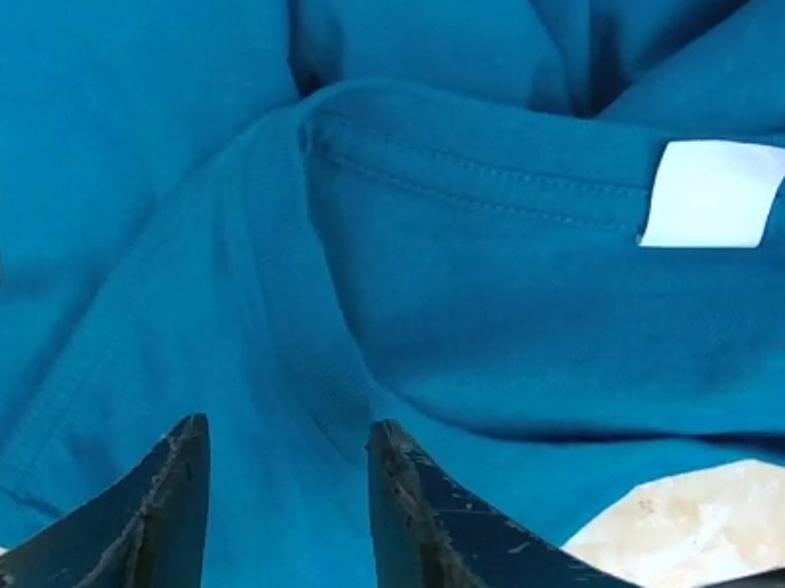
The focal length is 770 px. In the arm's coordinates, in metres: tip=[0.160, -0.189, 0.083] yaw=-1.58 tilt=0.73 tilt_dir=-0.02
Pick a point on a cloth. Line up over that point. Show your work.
Cloth: at (335, 124)
Going straight down, the gripper lands at: (290, 406)
Offset right in the image ≈ 0.009 m
Offset up in the image ≈ 0.063 m
Image right, in the arm's axes = (cos(yaw), sin(yaw)) = (cos(-1.58), sin(-1.58)) = (-0.009, -1.000)
Image up, in the arm's axes = (-sin(yaw), cos(yaw)) = (1.000, -0.009)
Move = offset right × image right + offset up × image up = 0.009 × (-0.009, -1.000) + 0.063 × (1.000, -0.009) = (0.063, -0.010) m
New position = tip + move = (0.160, -0.189) + (0.063, -0.010) = (0.223, -0.199) m
Length of the move = √(0.063² + (-0.010)²) = 0.064 m
Lined up before the move (within 0.02 m)? 0.064 ≥ 0.02, so no
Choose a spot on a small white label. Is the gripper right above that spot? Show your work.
Small white label: at (715, 191)
Going straight down, the gripper lands at: (290, 406)
Offset right in the image ≈ 0.088 m
Offset up in the image ≈ 0.048 m
Image right, in the arm's axes = (cos(yaw), sin(yaw)) = (cos(-1.58), sin(-1.58)) = (-0.009, -1.000)
Image up, in the arm's axes = (-sin(yaw), cos(yaw)) = (1.000, -0.009)
Move = offset right × image right + offset up × image up = 0.088 × (-0.009, -1.000) + 0.048 × (1.000, -0.009) = (0.047, -0.088) m
New position = tip + move = (0.160, -0.189) + (0.047, -0.088) = (0.207, -0.277) m
Length of the move = √(0.047² + (-0.088)²) = 0.100 m
Lined up (within 0.02 m)? 0.100 ≥ 0.02, so no
